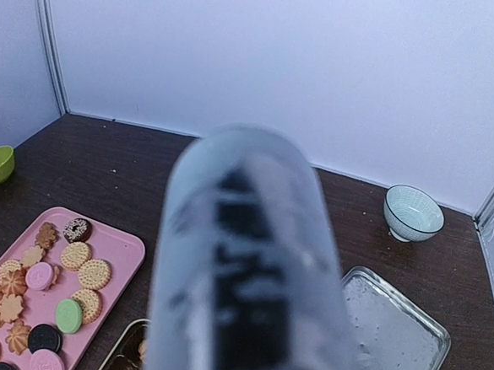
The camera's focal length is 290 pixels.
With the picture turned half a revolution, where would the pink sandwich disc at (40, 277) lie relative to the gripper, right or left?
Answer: Right
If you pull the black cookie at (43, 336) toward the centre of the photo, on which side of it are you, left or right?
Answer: Right
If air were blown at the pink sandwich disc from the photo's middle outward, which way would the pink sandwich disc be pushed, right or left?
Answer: Left
